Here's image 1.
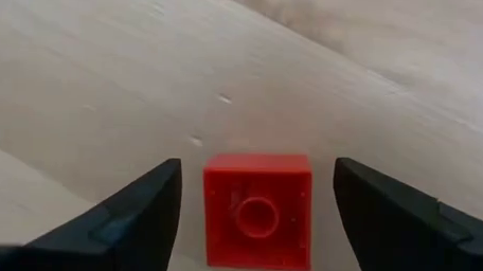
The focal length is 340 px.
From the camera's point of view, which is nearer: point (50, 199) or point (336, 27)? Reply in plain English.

The nearer to the camera, of point (50, 199) and point (336, 27), is point (336, 27).

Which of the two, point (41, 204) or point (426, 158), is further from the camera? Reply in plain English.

Of point (41, 204) and point (426, 158), the more distant from the viewpoint is point (41, 204).

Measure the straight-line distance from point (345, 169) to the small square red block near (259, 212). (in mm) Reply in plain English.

Point (345, 169) and the small square red block near (259, 212) are 29 mm apart.

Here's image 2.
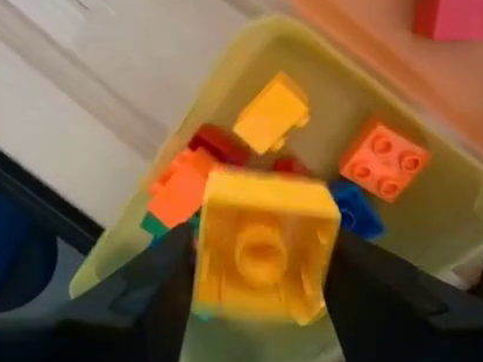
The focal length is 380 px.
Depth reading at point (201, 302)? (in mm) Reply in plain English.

The range from the camera to point (201, 302) is 89 mm.

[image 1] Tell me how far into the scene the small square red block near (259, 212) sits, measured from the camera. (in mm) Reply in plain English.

The depth at the small square red block near (259, 212) is 103 mm.

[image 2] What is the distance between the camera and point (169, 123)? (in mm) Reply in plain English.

Point (169, 123) has a depth from the camera of 222 mm.

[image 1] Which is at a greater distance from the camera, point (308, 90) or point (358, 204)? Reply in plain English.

Of point (308, 90) and point (358, 204), the camera is farther from point (308, 90).

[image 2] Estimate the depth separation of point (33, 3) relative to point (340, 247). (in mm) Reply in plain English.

The camera's distance to point (33, 3) is greater than its distance to point (340, 247) by 115 mm.

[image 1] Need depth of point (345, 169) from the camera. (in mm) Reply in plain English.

The distance from the camera to point (345, 169) comes out to 103 mm.

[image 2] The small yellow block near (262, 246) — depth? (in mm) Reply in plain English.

The small yellow block near (262, 246) sits 88 mm from the camera.

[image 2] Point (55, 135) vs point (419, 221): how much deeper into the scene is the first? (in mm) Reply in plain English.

Subtracting the depth of point (419, 221) from that of point (55, 135) gives 34 mm.

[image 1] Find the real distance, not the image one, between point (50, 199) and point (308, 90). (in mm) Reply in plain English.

Going straight from point (50, 199) to point (308, 90) covers 113 mm.

